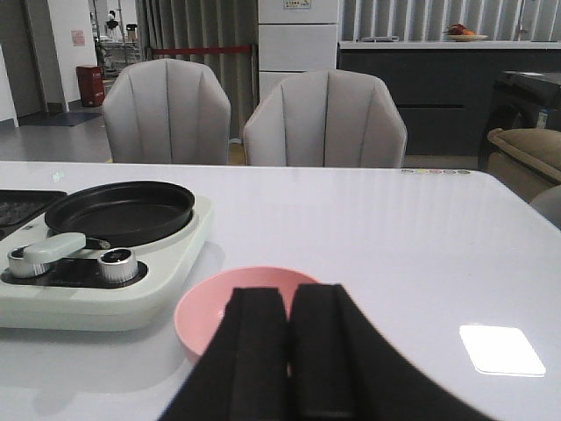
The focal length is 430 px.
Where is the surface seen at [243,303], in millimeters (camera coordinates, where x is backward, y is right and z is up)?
(-102, -8, -24)

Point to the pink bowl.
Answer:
[219,306]

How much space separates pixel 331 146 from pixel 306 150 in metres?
0.08

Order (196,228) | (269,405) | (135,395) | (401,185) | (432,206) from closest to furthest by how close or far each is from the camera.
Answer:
1. (269,405)
2. (135,395)
3. (196,228)
4. (432,206)
5. (401,185)

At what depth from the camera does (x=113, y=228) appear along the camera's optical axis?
0.50 metres

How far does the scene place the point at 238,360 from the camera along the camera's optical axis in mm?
81

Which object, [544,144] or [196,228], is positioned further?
[544,144]

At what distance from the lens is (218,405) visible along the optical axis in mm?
68

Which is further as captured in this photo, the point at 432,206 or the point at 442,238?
the point at 432,206

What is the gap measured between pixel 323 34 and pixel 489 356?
303.5cm

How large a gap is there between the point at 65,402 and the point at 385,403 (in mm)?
351

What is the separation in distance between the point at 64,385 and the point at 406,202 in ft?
1.85

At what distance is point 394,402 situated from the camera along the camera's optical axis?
0.220 ft

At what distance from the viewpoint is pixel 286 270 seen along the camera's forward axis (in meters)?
0.41

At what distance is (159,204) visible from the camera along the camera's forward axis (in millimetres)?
566

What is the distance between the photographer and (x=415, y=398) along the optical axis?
6.8 centimetres

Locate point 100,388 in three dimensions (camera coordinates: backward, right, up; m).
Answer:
(-0.351, -0.143, -0.152)

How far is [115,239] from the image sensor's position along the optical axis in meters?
0.44
